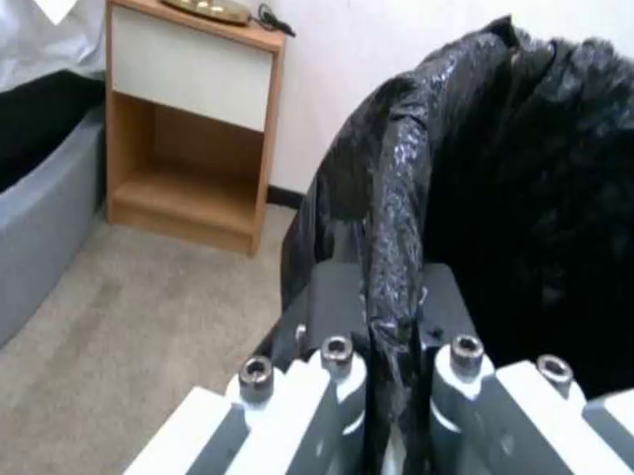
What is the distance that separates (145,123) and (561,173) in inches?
49.68

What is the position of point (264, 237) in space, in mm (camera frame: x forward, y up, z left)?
(1253, -1, 161)

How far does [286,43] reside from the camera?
1.248m

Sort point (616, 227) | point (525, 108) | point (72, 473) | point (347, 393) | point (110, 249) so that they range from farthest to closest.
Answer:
point (110, 249), point (72, 473), point (616, 227), point (525, 108), point (347, 393)

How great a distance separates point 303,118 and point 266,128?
0.346 metres

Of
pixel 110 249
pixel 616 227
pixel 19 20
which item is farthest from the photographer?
pixel 110 249

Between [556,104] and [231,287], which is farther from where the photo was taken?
[231,287]

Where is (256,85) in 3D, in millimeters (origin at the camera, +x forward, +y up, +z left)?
(1006, 279, 146)

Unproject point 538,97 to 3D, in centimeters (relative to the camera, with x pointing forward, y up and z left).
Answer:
(16.7, 4.4, -9.4)

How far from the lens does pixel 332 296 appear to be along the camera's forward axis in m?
0.099

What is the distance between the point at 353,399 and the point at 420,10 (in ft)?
4.378

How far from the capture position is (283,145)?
139.3cm

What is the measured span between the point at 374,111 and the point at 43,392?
2.555ft

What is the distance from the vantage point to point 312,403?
7.2cm

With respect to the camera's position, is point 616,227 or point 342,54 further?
point 342,54

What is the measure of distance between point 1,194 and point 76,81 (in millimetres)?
337

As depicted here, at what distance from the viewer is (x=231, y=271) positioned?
1.088 metres

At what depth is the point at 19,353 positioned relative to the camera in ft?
2.446

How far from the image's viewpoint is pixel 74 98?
99.4 cm

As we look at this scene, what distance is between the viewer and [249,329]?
3.060 ft

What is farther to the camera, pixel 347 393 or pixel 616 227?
pixel 616 227

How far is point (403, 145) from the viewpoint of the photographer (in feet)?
0.352

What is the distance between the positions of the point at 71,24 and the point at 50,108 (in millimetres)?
175
